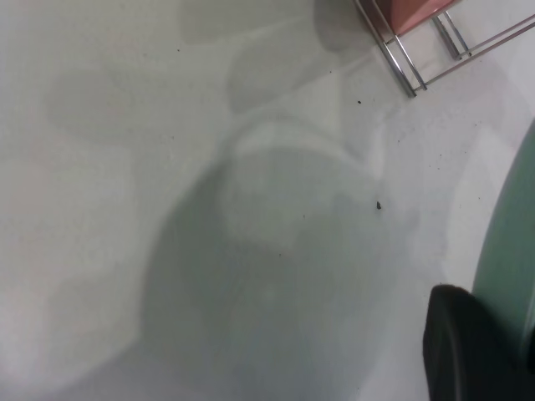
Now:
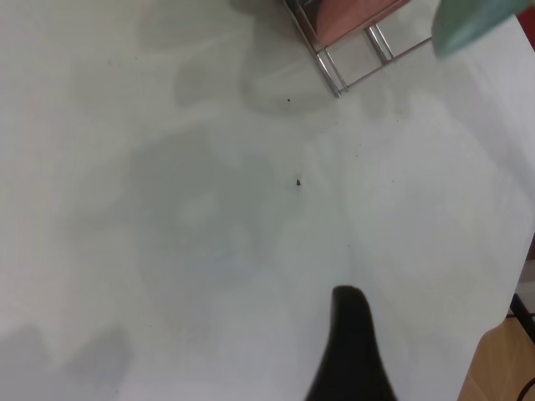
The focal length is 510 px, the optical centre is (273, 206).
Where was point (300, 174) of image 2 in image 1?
[379, 194]
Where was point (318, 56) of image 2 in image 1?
[388, 48]
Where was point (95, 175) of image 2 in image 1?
[134, 210]
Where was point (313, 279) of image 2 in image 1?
[405, 329]
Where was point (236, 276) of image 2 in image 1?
[316, 334]
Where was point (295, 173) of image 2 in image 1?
[374, 193]
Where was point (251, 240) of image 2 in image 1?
[330, 283]
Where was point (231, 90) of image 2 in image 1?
[293, 91]
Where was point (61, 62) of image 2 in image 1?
[83, 56]
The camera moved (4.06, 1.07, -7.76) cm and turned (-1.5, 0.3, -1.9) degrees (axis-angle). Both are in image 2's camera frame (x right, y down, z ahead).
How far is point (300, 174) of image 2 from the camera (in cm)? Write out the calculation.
Same point in image 1: (379, 194)
Lens distortion: small
Corrected for the turn = (379, 194) rotated by (1.5, -0.3, 1.9) degrees = (377, 184)
Shift in x = 377 − 300 = 77 px
Pixels from centre = 377 − 273 = 104 px
Depth = (focal length × move right − pixels from centre × move ahead) / shift = (510 × 4.06 − 104 × (-7.76)) / 77 = (2070.6 − (-807.04)) / 77 = 2877.64 / 77 = 37.4 cm
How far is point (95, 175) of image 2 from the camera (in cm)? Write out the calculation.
Same point in image 1: (134, 210)
Lens distortion: small
Corrected for the turn = (134, 210) rotated by (1.5, -0.3, 1.9) degrees = (131, 192)
Shift in x = 131 − 95 = 36 px
Pixels from centre = 131 − 273 = -142 px
Depth = (focal length × move right − pixels from centre × move ahead) / shift = (510 × 4.06 − (-142) × (-7.76)) / 36 = (2070.6 − 1101.92) / 36 = 968.68 / 36 = 26.9 cm
